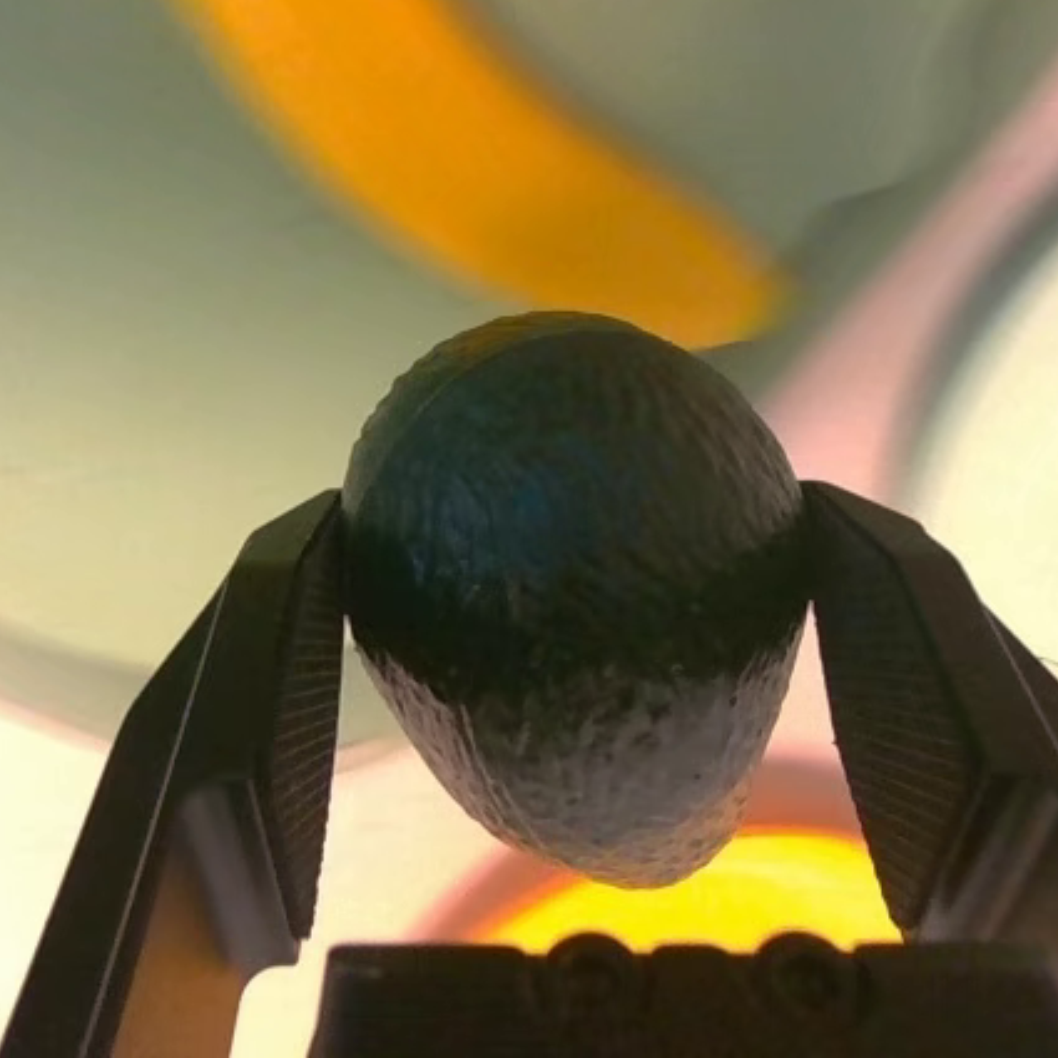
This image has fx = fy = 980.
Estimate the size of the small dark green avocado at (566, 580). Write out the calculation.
Physical size ≈ 5.9 cm
Edge pixels: (481, 819), (653, 336)
Apparent size = √((653 - 481)² + (819 - 336)²) = 513 px
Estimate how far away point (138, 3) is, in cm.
17.4
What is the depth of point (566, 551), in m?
0.10
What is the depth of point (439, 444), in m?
0.11
